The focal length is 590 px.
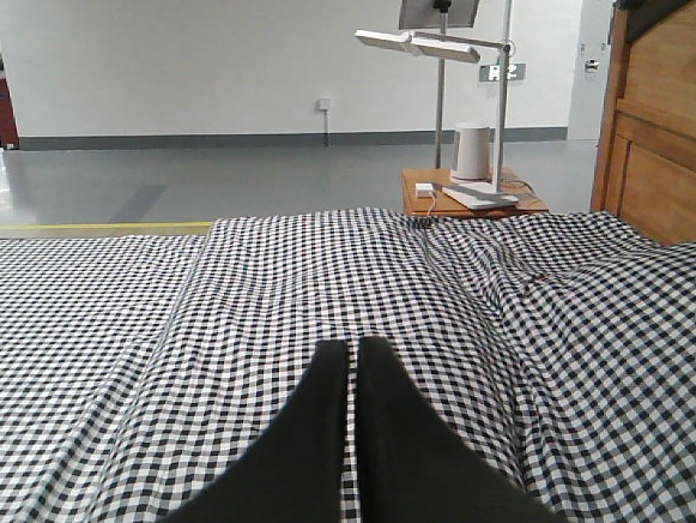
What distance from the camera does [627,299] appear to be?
85.6 centimetres

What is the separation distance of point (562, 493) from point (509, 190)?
1.25 metres

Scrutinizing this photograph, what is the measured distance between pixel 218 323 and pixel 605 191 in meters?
1.08

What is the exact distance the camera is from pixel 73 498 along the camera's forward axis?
2.377ft

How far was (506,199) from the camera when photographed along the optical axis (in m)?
1.70

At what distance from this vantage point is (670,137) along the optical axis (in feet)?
3.75

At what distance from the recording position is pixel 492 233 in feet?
4.61

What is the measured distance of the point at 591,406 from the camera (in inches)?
30.45

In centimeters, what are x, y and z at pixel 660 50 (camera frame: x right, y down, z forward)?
(60.4, -40.8, 113.5)

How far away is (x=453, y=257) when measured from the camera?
126.6 cm

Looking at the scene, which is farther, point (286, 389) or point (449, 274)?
point (449, 274)

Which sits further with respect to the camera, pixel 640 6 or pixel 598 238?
pixel 598 238

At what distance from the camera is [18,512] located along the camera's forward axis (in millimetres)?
704

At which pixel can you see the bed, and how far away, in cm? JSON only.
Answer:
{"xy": [327, 264], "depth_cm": 115.5}

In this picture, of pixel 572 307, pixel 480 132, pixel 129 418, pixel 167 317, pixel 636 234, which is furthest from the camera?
pixel 480 132

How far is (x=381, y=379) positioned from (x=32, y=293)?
1317 millimetres

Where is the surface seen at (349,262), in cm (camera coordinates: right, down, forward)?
(0.2, 0.1, 114.5)

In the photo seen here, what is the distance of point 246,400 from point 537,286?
1.748ft
